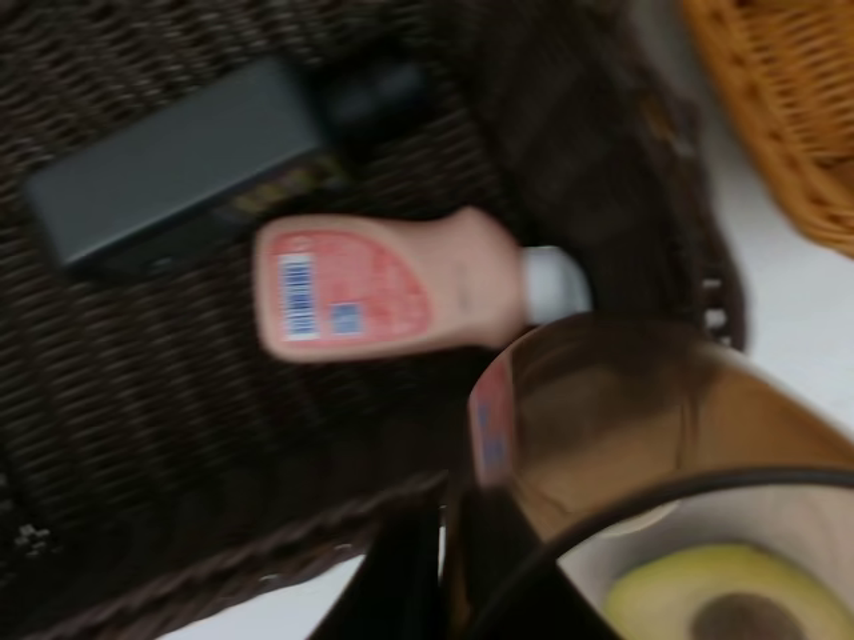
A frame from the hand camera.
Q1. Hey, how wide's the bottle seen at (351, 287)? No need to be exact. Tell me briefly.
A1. My estimate is 5 centimetres.

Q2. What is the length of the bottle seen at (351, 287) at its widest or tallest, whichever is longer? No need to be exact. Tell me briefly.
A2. Roughly 11 centimetres.

